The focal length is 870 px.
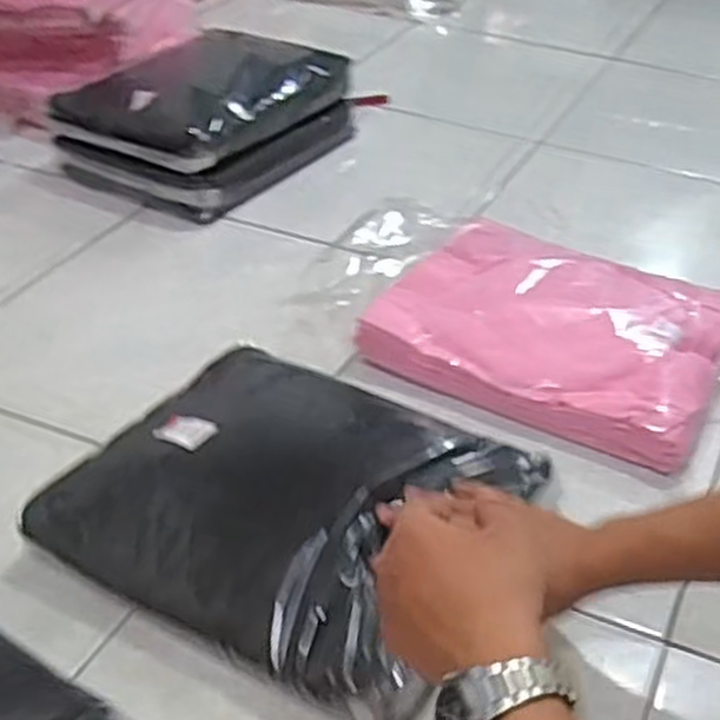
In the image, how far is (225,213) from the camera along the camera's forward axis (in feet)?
3.819

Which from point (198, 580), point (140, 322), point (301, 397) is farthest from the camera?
point (140, 322)

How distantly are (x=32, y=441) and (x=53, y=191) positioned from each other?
1.655ft

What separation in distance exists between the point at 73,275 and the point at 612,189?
711mm

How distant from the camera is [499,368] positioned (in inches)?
33.08

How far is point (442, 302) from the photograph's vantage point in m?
0.917

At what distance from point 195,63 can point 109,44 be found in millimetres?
236

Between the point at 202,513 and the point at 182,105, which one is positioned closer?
the point at 202,513

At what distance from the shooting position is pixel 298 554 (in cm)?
66.1

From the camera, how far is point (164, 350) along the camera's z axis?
38.33 inches

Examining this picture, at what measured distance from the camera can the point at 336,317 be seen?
0.950 meters

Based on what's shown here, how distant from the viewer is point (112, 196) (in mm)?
1201

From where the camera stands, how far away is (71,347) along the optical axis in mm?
986

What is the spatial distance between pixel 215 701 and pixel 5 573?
21.8cm

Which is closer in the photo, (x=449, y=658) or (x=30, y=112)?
(x=449, y=658)

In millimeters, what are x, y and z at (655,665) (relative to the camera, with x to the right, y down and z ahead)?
(227, 236, 627)

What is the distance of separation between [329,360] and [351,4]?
106.3 cm

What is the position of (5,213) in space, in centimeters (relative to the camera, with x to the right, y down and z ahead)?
(-43.7, -18.1, 123.0)

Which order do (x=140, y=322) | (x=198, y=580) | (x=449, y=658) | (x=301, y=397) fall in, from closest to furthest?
(x=449, y=658) → (x=198, y=580) → (x=301, y=397) → (x=140, y=322)

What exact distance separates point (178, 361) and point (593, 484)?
448 mm

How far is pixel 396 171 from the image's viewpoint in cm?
126.8

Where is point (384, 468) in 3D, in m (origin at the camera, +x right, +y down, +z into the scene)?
(0.023, 0.091, 0.723)

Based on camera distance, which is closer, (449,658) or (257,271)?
(449,658)
